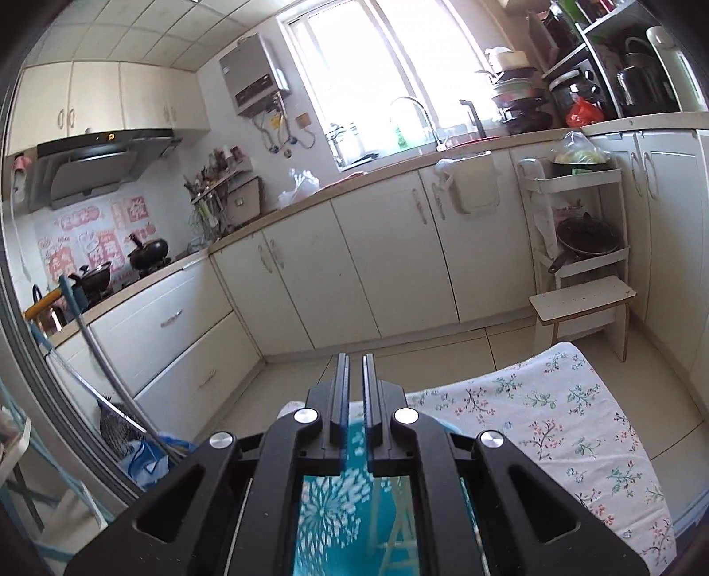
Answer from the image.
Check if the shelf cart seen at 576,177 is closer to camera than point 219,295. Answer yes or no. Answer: Yes
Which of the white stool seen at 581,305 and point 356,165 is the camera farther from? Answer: Point 356,165
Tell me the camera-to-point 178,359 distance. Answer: Roughly 101.3 cm
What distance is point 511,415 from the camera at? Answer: Roughly 27.4 cm
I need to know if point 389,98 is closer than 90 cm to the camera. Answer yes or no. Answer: No
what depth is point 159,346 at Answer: Roughly 94.2 cm
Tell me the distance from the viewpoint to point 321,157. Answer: Roughly 150.2 cm
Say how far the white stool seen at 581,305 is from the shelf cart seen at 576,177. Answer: Roughly 39.1 cm
